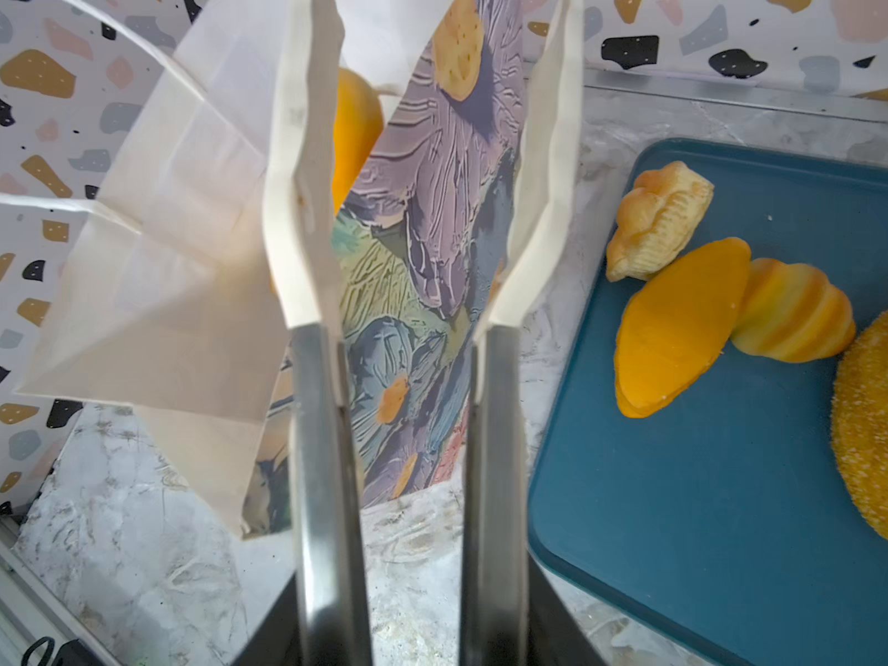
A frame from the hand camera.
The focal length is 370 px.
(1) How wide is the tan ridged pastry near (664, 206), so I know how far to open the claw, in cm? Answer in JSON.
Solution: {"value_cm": 5.4}
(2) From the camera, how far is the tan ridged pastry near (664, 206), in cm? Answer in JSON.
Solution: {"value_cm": 26.9}
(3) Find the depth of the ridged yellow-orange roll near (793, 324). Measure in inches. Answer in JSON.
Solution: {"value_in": 10.2}
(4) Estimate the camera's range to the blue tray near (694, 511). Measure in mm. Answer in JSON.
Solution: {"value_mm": 282}
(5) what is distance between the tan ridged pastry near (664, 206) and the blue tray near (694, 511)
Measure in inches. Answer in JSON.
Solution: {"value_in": 8.5}
